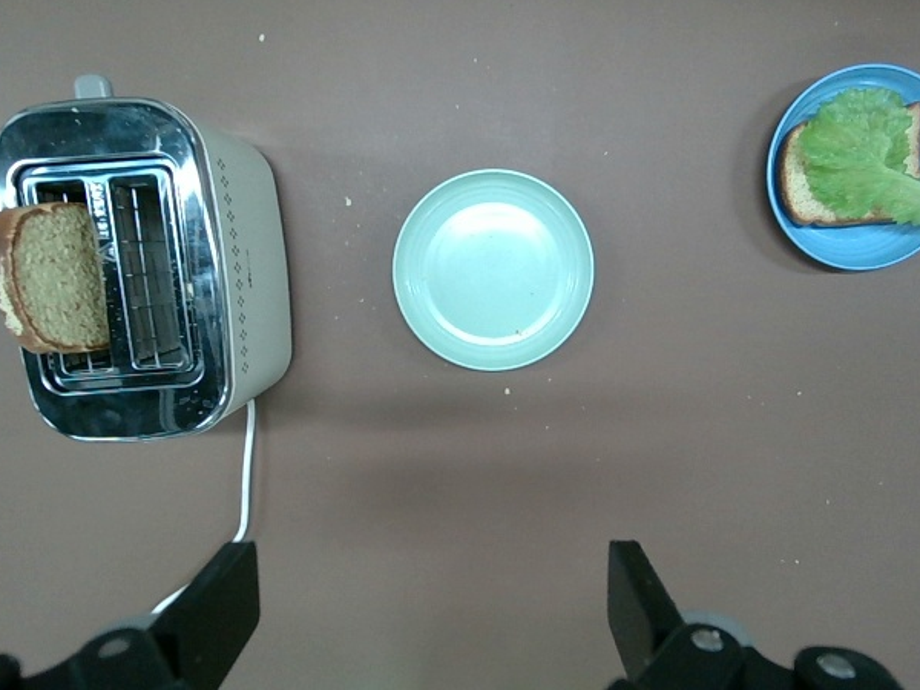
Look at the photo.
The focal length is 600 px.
Stitching this image onto the left end of a panorama, would the toaster sit nearer the stitch line than the far edge? -> No
With columns numbered from the right edge, is the column shift that would bring the crust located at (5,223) to the centre negative or positive? -> Negative
Claim one: the crust sits left of the toaster. Claim two: the crust sits right of the toaster. Which claim is true, the second claim or the first claim? -> The first claim
